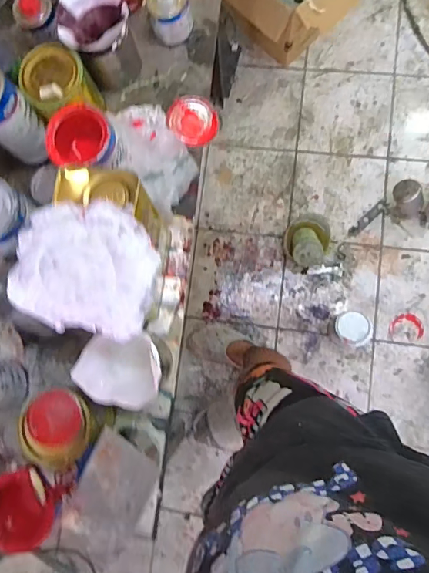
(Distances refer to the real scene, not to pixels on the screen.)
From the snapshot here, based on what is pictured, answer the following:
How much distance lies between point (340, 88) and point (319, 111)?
4.73 inches

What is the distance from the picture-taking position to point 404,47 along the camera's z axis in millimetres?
1588

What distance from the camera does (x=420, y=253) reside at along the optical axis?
1477 mm

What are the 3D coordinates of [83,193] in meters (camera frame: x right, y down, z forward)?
(-0.162, -0.115, 0.535)

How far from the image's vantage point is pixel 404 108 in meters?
1.561

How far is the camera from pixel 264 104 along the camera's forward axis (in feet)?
5.201

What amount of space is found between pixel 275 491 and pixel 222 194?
1.228 metres

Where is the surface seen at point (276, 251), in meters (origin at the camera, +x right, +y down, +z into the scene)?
(0.211, -0.121, 1.507)

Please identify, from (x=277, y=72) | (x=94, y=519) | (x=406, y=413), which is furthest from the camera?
(x=277, y=72)

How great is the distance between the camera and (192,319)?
57.73 inches

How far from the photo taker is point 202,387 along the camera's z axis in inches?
56.77

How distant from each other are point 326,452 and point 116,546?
1247 millimetres

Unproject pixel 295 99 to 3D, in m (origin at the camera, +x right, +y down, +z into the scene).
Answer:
(0.286, -0.666, 1.575)

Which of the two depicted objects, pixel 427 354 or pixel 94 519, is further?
pixel 427 354

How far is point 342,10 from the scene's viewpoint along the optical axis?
55.63 inches

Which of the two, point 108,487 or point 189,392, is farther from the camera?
point 189,392

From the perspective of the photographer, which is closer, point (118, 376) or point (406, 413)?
point (118, 376)

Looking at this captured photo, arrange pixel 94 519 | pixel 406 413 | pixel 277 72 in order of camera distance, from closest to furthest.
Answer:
pixel 94 519 → pixel 406 413 → pixel 277 72

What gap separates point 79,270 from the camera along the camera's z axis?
19.31 inches

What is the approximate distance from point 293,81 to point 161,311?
120.6 centimetres

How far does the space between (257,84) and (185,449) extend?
130.1 centimetres

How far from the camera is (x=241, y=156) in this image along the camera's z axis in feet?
5.121

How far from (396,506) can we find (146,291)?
1.021 feet
